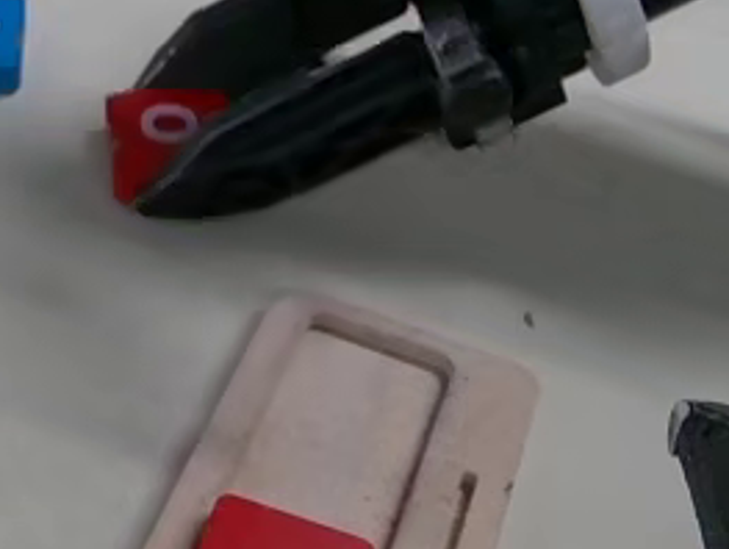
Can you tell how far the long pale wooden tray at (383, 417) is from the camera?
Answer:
9.0 inches
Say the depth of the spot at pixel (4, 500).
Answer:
8.0 inches
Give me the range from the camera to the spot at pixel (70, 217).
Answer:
10.0 inches
